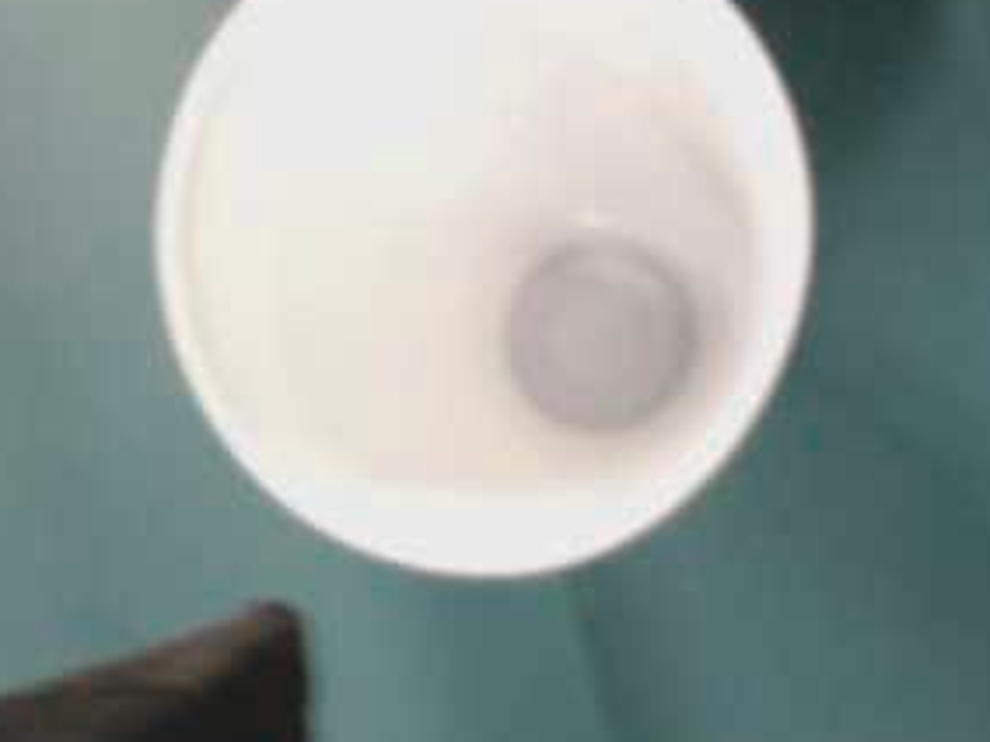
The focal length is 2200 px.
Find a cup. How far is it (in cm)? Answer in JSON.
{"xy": [488, 232], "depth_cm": 32.1}
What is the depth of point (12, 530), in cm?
34.3
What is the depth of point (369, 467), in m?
0.281
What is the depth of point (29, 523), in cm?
34.2
